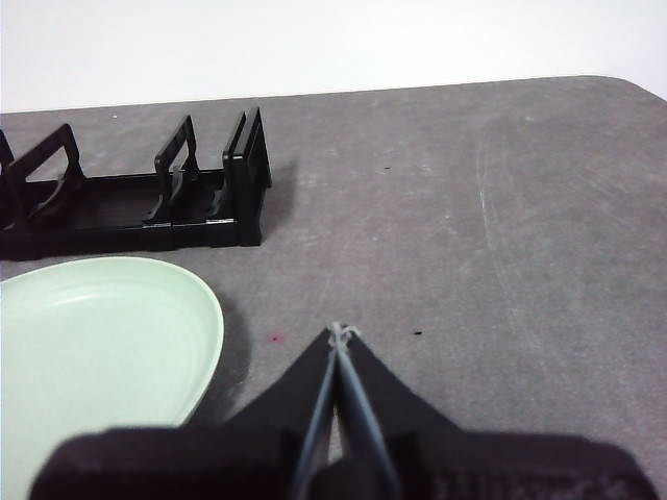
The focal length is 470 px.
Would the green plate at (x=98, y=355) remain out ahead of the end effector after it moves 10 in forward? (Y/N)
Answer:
N
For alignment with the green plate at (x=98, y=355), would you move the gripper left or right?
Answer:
left
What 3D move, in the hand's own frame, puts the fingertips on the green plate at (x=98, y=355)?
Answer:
5.9 in left, then 3.7 in down, then 5.2 in forward
